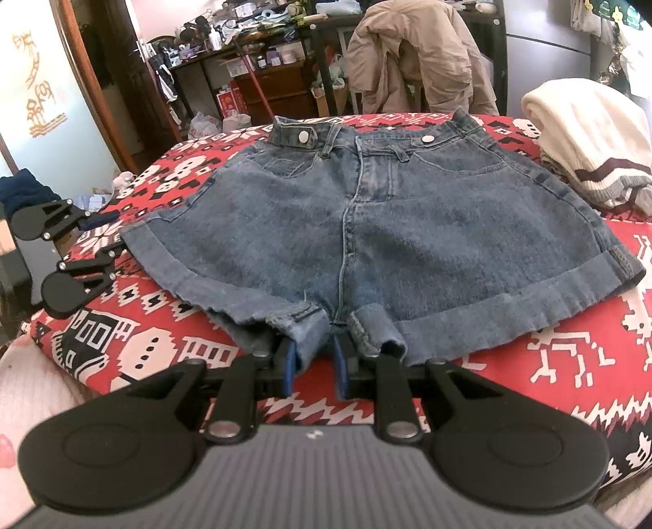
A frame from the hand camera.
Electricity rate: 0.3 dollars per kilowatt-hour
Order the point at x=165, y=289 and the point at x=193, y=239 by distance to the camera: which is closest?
point at x=165, y=289
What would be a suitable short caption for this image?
Denim shorts on a patterned red cloth
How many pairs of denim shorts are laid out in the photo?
One pair
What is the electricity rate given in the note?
The electricity rate is 0.3 dollars per kilowatt-hour.
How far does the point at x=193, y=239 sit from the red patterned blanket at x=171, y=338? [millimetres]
116
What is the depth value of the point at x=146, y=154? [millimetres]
2526
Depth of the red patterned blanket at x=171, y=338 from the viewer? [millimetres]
234
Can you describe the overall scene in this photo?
A pair of blue-grey denim shorts is laid out on a red cloth with black and white patterns, with black gripper jaws at the bottom of the view. Behind it is a cluttered room with a beige jacket hanging by a desk, an open dark door and a cream knitted item on the right.
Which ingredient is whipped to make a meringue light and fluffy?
Egg whites
